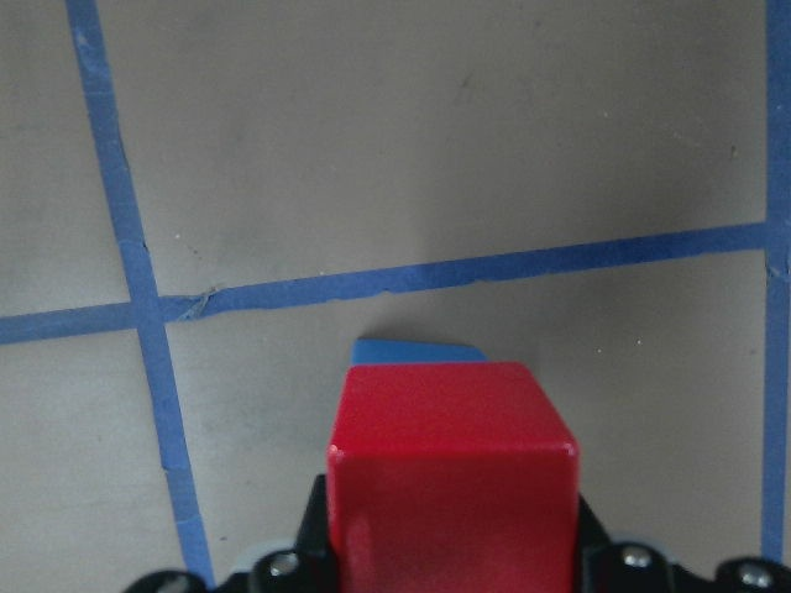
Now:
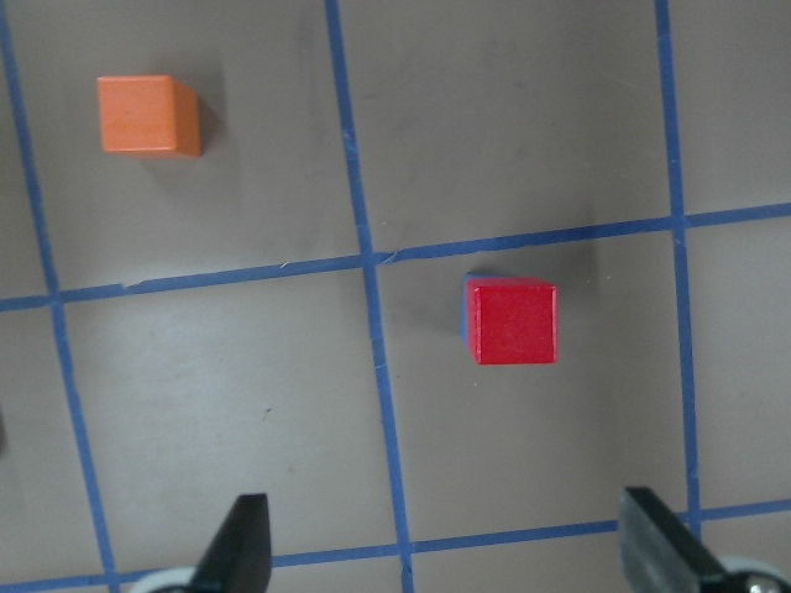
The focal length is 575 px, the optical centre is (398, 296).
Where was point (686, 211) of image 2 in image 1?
out of view
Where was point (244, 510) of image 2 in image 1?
on the gripper
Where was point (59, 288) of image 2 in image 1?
out of view
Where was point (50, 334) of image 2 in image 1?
out of view
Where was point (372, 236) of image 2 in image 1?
[154, 264]
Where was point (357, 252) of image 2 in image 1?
[124, 298]
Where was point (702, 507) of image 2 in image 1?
out of view
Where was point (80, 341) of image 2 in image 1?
out of view
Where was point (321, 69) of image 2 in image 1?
out of view
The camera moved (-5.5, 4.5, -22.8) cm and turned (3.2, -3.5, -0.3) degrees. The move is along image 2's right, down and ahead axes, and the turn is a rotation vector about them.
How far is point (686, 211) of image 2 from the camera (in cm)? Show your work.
Match in image 1: out of view, so can't triangulate
Estimated depth ≈ 43.4 cm
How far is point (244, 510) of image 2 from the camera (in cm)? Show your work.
Match in image 1: it moves with the camera, so can't triangulate
Estimated depth ≈ 13.5 cm
